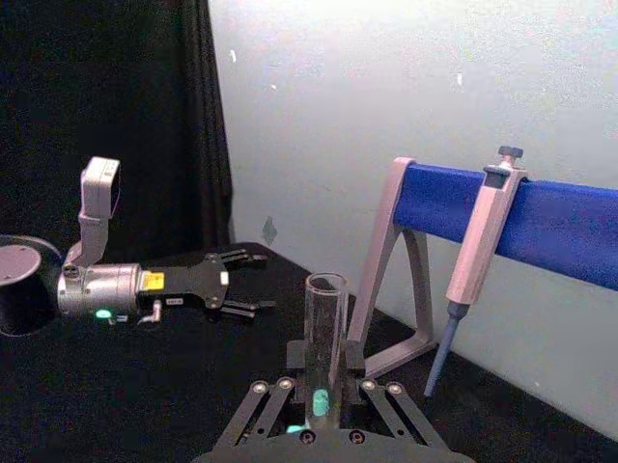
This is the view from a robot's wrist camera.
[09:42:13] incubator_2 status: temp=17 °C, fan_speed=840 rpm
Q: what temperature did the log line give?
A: 17 °c
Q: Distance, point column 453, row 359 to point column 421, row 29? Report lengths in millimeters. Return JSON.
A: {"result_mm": 438}
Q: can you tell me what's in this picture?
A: a gripper holds a clear glass tube in front of a pipette hanging on a blue and pale stand, with another robot arm off to the left.
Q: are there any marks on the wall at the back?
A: yeah, the pale wall has a few small white specks and a darker grey patch low down.
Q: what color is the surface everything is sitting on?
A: black
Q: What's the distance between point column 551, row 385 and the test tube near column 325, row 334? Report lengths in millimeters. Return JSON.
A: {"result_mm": 427}
